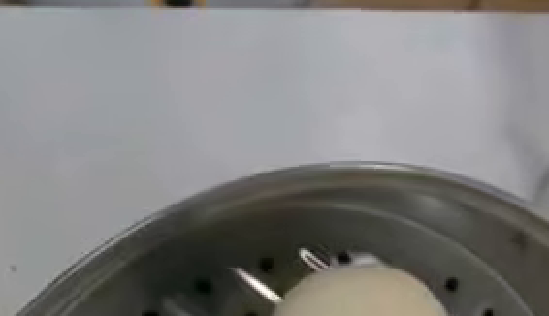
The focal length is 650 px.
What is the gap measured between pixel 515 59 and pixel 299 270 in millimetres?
296

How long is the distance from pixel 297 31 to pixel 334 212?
20.7 cm

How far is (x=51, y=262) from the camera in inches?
15.82

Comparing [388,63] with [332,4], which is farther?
[332,4]

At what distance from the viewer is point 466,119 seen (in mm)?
460

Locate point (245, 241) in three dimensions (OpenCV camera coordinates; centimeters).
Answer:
(-1.2, 3.5, 26.5)

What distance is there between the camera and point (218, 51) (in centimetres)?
43.7

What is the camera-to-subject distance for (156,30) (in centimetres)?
43.1

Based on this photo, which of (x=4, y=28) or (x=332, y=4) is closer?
(x=4, y=28)

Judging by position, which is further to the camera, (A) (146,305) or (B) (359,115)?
(B) (359,115)

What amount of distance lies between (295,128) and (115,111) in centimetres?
11.6

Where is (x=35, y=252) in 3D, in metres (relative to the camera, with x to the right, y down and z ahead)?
(-0.144, 0.058, 0.401)

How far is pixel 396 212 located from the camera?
0.27 m

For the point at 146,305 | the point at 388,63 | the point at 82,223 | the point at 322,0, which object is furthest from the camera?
the point at 322,0

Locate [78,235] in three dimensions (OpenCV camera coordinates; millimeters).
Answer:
(-120, 49, 407)

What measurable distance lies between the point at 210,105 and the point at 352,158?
0.330ft

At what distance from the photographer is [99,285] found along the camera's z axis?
9.42 inches

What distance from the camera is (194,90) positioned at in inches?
16.98

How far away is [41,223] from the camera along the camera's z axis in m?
0.40

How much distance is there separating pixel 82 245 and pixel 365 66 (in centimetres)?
22.2

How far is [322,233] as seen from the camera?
273 millimetres

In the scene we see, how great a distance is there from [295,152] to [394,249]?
168 millimetres

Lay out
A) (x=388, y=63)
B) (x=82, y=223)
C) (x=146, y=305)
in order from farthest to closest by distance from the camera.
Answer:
(x=388, y=63), (x=82, y=223), (x=146, y=305)
